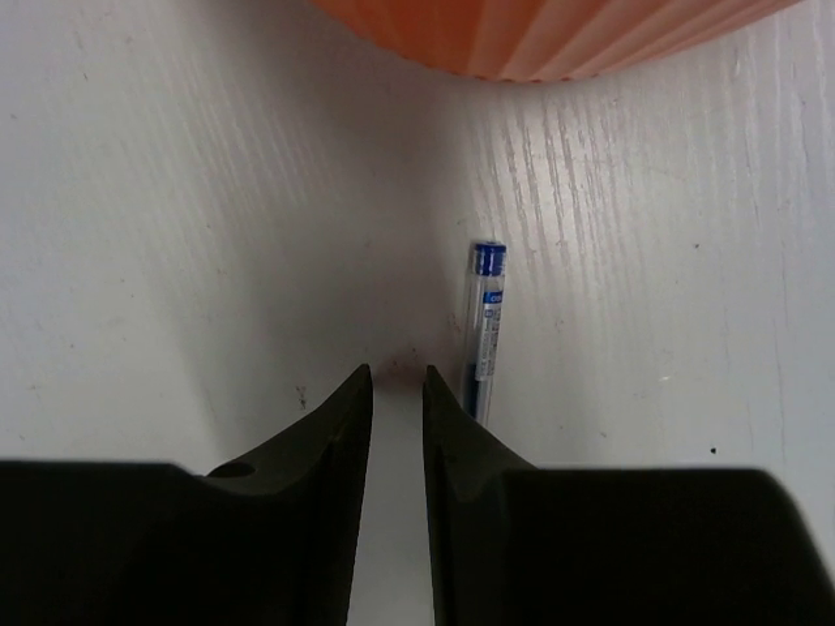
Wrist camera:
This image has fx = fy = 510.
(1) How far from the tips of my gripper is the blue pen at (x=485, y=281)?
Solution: 3.8 cm
